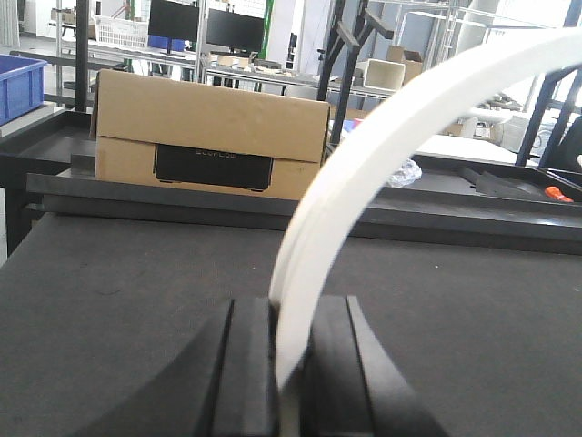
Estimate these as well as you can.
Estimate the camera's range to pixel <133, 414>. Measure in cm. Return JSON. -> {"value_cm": 6.8}
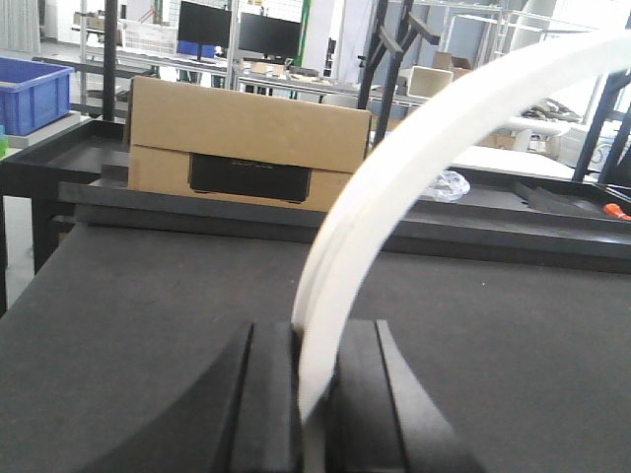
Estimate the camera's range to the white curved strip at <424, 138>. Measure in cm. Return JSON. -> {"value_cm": 8.5}
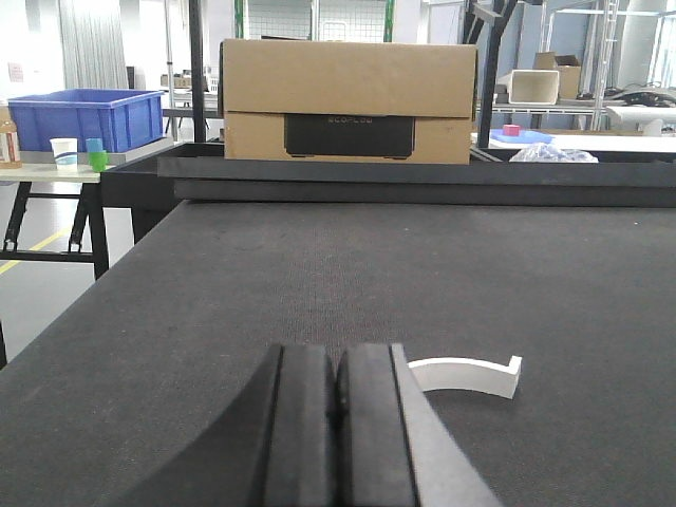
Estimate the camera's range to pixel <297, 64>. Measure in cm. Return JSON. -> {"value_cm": 92.2}
